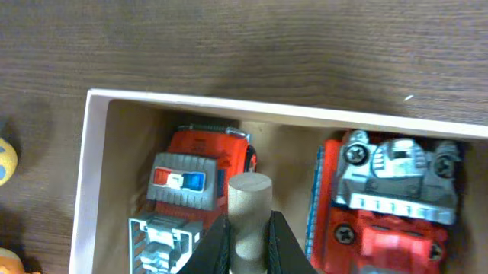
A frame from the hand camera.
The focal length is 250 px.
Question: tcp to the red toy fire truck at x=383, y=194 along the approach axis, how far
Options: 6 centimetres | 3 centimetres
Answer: 3 centimetres

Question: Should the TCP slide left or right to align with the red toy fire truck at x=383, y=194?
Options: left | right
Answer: right

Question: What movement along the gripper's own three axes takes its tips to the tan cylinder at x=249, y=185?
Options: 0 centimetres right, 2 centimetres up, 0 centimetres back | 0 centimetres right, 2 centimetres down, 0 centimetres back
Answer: 0 centimetres right, 2 centimetres up, 0 centimetres back

